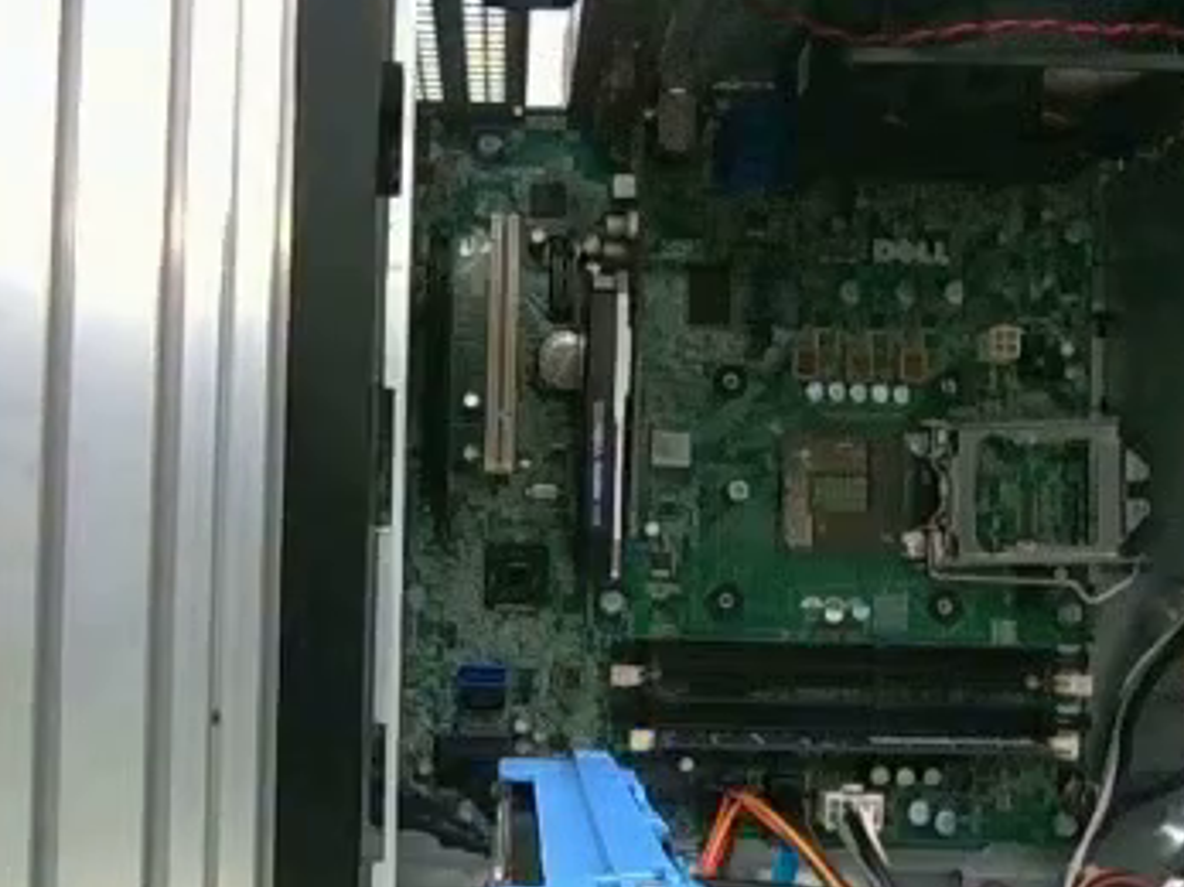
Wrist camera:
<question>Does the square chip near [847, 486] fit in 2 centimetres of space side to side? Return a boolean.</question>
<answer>false</answer>
